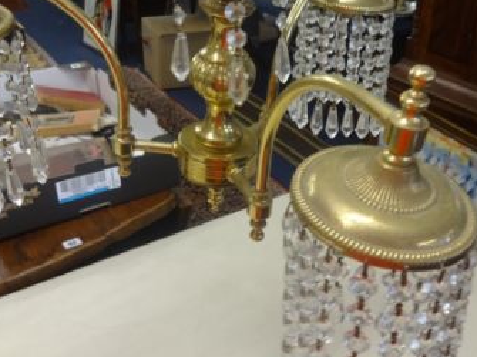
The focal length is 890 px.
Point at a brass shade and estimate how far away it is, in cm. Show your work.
Location: (383, 208)
Opposite edges: (292, 181), (476, 236)
Size in pixels = √((476 - 292)² + (236 - 181)²) = 192 px
Real size ≈ 13.3 cm
Distance from the camera = focal length × real size / size in pixels = 890 × 13.3 / 192 = 61.7 cm
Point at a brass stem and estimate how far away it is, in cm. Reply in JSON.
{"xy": [84, 24], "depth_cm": 71.9}
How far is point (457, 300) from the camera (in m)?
0.627
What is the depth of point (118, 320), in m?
0.923
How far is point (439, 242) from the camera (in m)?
0.604
